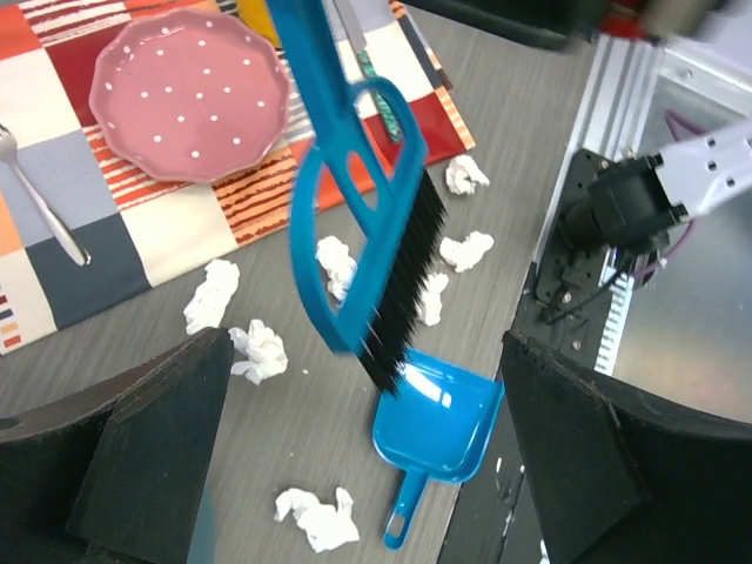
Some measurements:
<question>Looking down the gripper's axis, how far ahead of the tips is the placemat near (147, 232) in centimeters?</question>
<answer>25.4</answer>
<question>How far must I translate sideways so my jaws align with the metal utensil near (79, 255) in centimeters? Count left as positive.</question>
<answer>28.3</answer>
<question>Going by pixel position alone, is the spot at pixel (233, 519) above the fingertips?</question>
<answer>no</answer>
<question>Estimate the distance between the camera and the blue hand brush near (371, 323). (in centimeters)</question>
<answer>14.7</answer>
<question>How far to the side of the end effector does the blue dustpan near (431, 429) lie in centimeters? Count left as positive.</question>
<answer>-6.0</answer>
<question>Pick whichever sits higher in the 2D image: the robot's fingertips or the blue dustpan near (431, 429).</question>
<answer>the robot's fingertips</answer>
